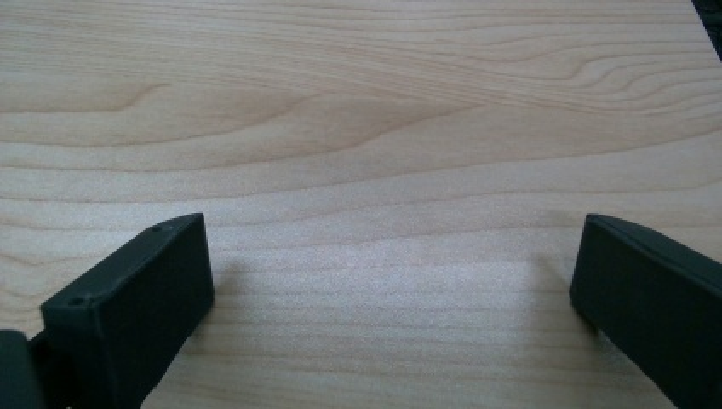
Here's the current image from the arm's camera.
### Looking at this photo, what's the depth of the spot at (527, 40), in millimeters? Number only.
140

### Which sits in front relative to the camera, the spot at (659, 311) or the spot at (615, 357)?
spot at (659, 311)

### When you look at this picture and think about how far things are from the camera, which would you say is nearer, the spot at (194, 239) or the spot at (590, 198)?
spot at (194, 239)

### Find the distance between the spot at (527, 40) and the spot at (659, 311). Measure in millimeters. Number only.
112

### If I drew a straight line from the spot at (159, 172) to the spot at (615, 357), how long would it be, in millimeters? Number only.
136

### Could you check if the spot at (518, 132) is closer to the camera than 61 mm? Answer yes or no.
No.

